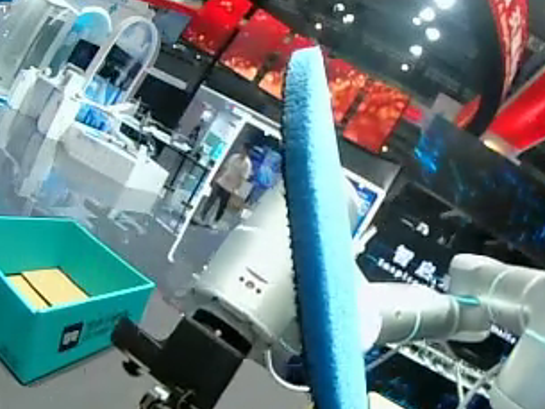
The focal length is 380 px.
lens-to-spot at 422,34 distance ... 5.34 m
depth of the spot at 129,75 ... 5.85 m
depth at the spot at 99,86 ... 5.27 m
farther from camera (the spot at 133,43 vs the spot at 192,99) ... the spot at 192,99
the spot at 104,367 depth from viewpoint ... 0.65 m
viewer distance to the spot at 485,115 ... 5.16 m
